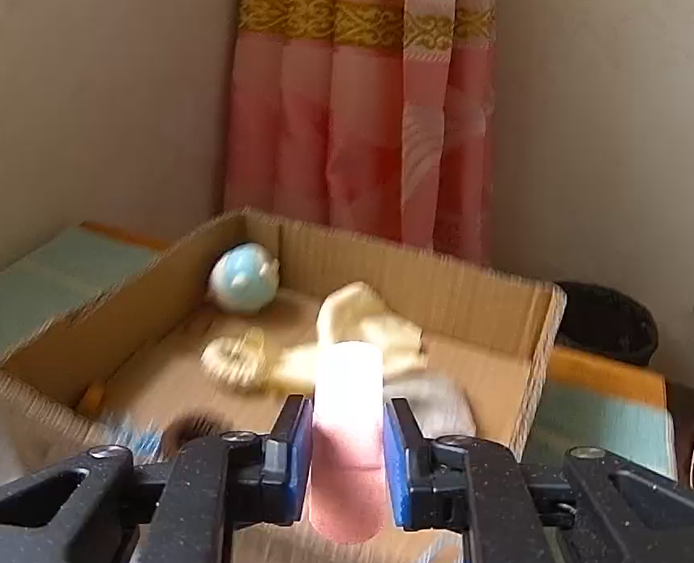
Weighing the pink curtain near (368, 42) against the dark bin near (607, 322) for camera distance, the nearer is the pink curtain.
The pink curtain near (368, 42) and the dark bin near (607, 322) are 0.74 m apart.
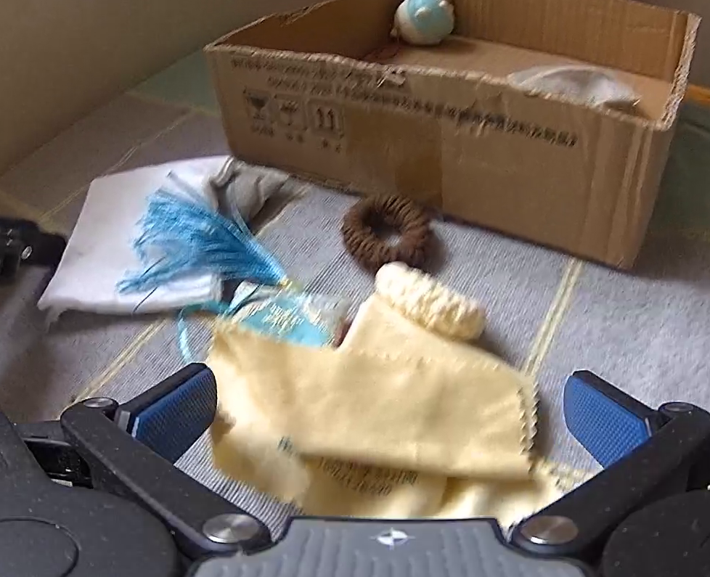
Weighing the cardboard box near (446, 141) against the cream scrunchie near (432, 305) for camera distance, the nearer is the cream scrunchie.
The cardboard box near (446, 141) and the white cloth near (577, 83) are 0.14 m apart.
